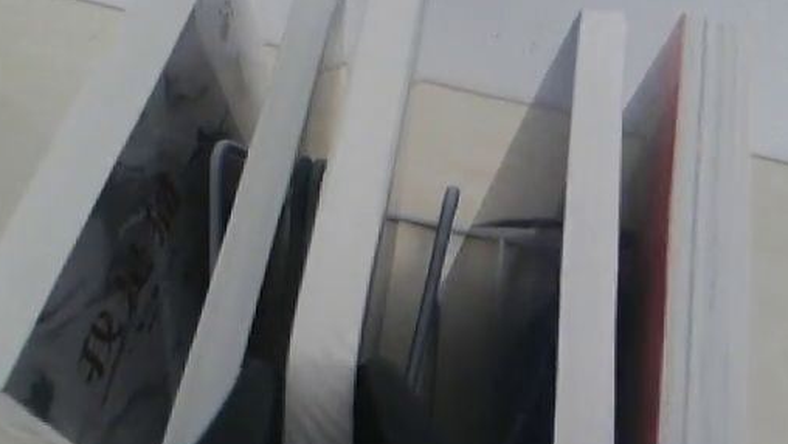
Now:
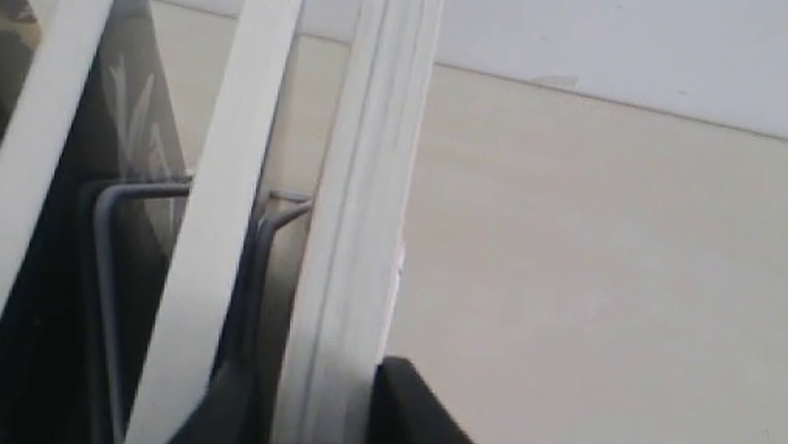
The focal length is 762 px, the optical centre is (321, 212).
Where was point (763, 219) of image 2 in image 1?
out of view
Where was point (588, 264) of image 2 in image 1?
[759, 309]
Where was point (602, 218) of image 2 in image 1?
[769, 266]
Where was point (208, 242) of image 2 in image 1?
[592, 223]
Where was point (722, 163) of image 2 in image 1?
out of view
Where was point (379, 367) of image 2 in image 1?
on the gripper
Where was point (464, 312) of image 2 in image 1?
hidden
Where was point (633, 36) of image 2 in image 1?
out of view
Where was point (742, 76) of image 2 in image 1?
out of view
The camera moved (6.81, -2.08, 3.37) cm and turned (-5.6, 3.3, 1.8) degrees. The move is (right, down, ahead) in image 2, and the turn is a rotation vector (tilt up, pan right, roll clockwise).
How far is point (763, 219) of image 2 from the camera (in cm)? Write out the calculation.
Match in image 1: out of view, so can't triangulate
Estimated depth ~ 36.7 cm
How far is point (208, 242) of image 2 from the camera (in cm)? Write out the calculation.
Match in image 1: (592, 223)
Lens distortion: small
Corrected for the turn = (592, 223) rotated by (5.6, -3.3, -1.8) degrees = (543, 141)
Disparity in x = 543 - 208 = 335 px
Pixels from centre = 543 - 321 = 222 px
Depth = (focal length * move right - pixels from centre * move ahead) / disparity = (762 * 6.81 - 222 * 3.37) / 335 = (5189.22 - 748.14) / 335 = 4441.08 / 335 = 13.3 cm
